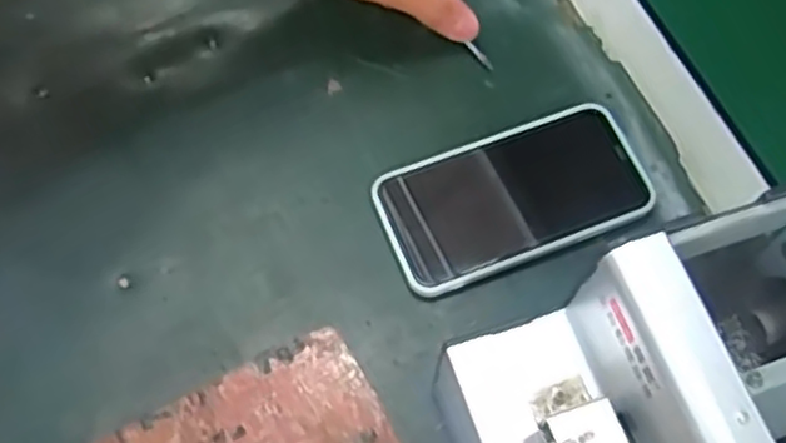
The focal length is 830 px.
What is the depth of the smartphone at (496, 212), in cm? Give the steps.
Edges: (389, 244), (632, 150)
Physical size across the view ≈ 14.3 cm
Size in pixels = √((632 - 389)² + (244 - 150)²) = 261 px
Distance from the camera = focal length · physical size / size in pixels = 830 · 14.3 / 261 = 45.5 cm
